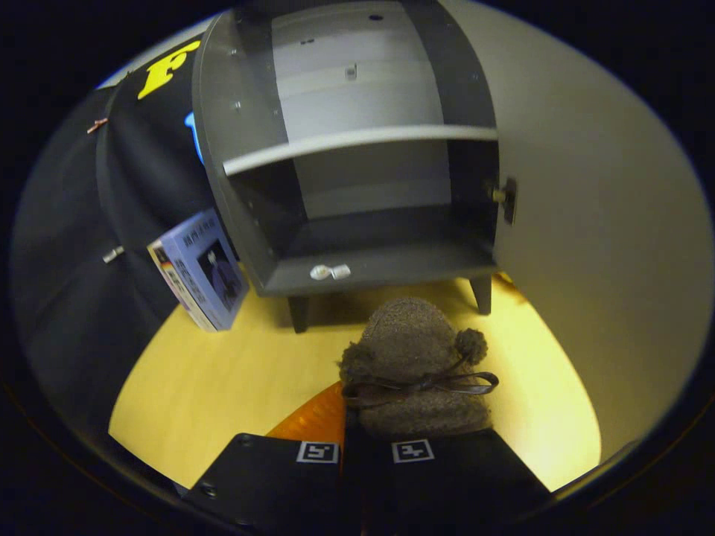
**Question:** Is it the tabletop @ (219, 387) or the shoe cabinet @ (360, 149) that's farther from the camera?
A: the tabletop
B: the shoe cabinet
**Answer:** B

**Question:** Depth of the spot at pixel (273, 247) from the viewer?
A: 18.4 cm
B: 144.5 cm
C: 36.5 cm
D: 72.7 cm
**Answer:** C

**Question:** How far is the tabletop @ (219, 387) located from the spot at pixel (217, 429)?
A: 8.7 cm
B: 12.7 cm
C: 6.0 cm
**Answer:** A

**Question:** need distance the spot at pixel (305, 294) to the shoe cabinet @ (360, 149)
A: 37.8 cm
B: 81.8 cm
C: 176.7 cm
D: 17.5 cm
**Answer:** A

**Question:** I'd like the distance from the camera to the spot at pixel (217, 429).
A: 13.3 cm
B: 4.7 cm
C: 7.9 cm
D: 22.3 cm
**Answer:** D

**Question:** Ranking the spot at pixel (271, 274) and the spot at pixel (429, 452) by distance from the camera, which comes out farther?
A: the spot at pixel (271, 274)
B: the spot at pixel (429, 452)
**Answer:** A

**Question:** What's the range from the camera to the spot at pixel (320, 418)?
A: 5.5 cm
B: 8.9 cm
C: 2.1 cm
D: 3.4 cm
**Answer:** B

